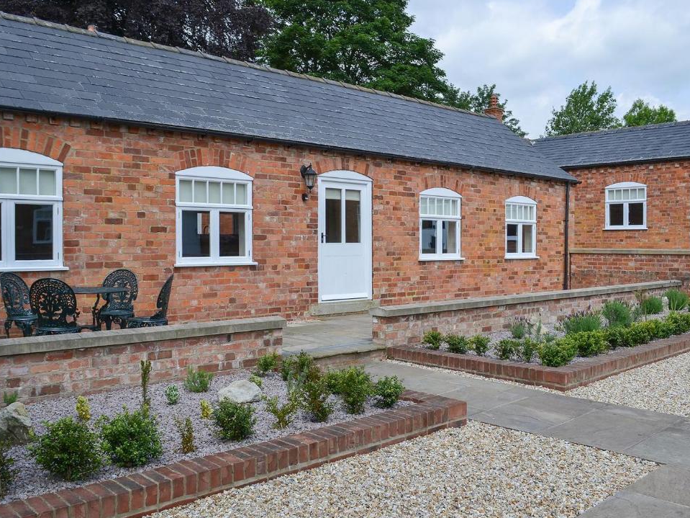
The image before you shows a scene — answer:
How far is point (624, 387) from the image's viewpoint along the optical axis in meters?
7.23

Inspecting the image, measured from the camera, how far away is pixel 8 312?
7.48m

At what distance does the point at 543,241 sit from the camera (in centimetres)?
1712

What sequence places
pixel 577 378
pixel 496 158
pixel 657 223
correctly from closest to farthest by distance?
pixel 577 378
pixel 496 158
pixel 657 223

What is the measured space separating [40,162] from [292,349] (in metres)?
4.34

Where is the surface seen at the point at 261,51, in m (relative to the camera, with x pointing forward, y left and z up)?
(26.67, 3.47, 8.61)

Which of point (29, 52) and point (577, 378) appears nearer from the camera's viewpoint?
point (577, 378)

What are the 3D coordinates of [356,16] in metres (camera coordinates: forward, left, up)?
(31.39, -0.56, 11.82)

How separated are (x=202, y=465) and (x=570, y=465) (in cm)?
263

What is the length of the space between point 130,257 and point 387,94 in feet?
28.7

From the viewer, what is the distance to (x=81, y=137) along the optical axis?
9145mm

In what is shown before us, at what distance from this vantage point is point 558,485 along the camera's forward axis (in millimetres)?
4251

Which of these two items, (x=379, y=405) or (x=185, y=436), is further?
(x=379, y=405)

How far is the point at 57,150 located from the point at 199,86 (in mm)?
3315

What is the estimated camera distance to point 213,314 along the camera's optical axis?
1040 centimetres

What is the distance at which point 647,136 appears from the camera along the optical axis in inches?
856

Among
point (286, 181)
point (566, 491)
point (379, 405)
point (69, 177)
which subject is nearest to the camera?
point (566, 491)

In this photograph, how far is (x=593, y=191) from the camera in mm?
21609

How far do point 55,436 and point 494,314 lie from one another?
7265 millimetres

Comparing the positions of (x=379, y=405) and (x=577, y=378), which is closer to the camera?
(x=379, y=405)

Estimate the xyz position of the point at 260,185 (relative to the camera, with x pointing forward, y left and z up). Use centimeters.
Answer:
(1100, 145, 126)

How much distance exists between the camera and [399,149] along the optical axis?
13183mm

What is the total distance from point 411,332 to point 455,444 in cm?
368
